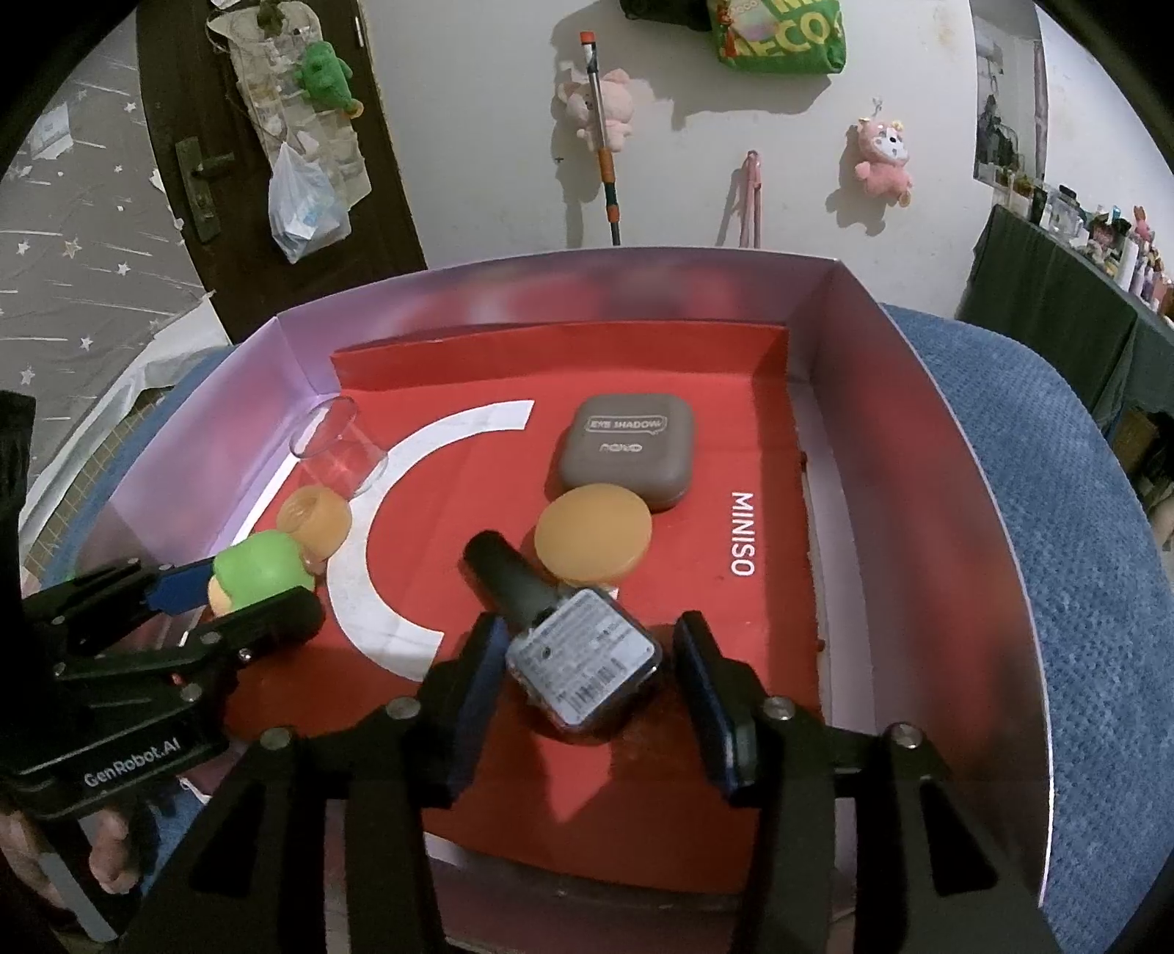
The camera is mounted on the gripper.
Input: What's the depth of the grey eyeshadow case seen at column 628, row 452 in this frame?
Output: Somewhere near 15.7 cm.
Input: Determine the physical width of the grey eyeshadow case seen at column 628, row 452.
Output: Probably around 4.9 cm.
